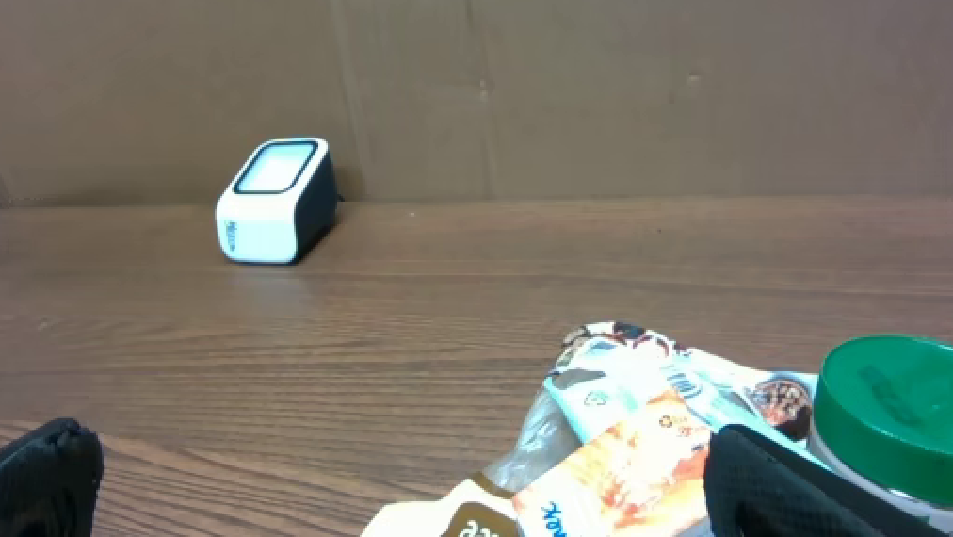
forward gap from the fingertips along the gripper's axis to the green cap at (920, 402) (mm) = 102
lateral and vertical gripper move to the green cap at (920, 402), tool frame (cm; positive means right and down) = [18.1, 7.6]
